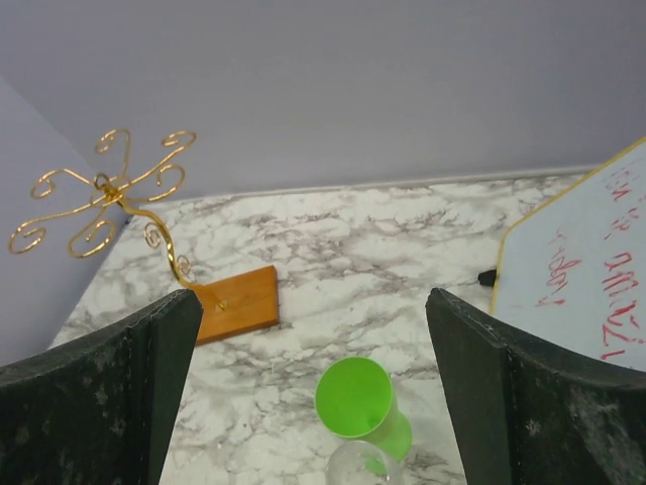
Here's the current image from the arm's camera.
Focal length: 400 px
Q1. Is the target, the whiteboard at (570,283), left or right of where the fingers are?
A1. Right

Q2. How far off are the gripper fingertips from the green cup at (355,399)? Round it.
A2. About 35cm

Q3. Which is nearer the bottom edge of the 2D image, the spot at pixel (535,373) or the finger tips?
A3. The spot at pixel (535,373)

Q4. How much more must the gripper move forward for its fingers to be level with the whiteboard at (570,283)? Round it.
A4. About 17cm

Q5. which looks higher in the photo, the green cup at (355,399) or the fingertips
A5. The fingertips

